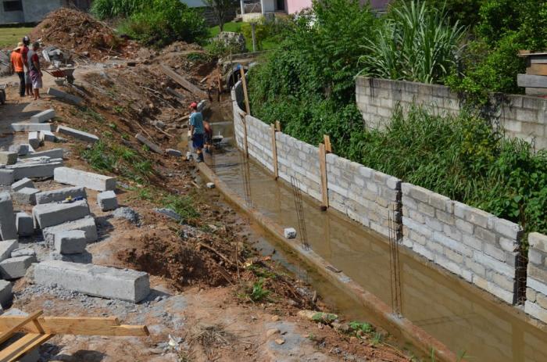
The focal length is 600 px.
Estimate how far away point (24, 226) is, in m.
8.508
